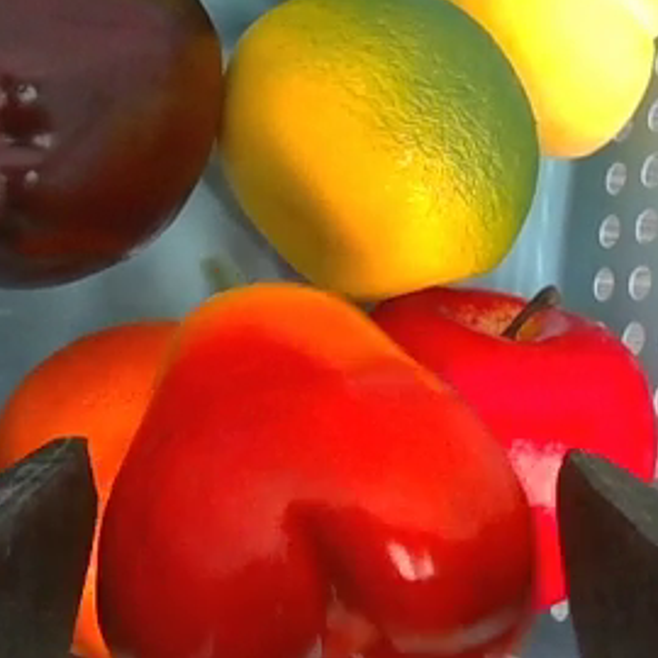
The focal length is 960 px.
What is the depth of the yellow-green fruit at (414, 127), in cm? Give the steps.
True span ≈ 6.5 cm
Edges: (228, 174), (524, 100)
Span in the image = √((524 − 228)² + (174 − 100)²) = 305 px
Distance from the camera = focal length × true span ÷ span in the image = 960 × 6.5 ÷ 305 = 20.5 cm
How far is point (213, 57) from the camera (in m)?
0.19
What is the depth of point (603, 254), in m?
0.26
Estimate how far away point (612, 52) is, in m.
0.22
